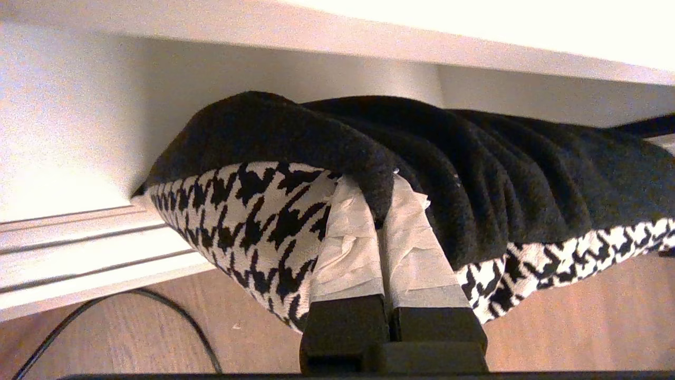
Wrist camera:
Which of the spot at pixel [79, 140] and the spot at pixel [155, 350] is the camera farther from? spot at pixel [155, 350]
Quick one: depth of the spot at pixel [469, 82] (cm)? 68.7
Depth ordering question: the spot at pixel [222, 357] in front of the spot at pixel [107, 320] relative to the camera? no
